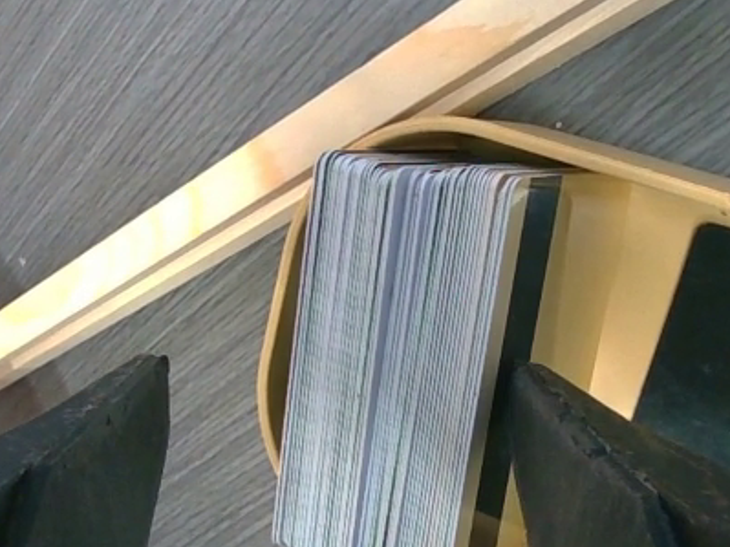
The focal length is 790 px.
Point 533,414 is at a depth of 13 cm.
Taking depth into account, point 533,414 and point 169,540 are 19 cm apart.
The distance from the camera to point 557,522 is 11 cm.
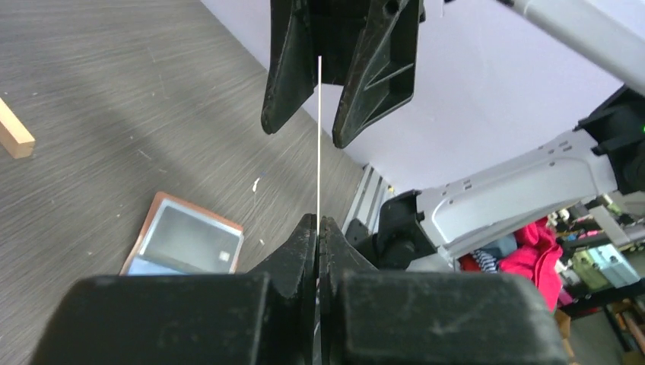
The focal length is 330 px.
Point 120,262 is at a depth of 29 cm.
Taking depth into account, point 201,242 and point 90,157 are 14 cm apart.
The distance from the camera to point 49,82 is 34 cm.
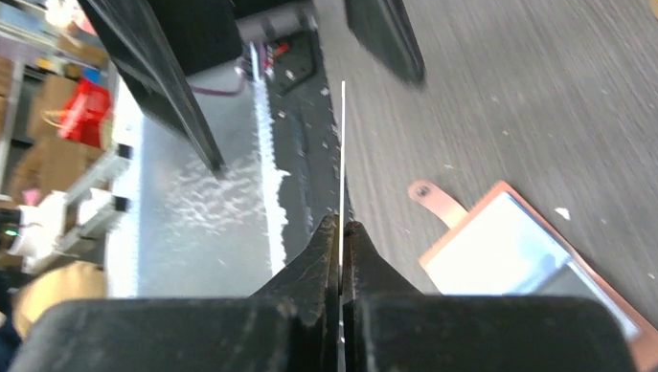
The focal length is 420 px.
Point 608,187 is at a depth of 29 cm.
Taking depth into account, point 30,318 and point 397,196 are 76 cm apart.
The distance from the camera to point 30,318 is 79 cm.
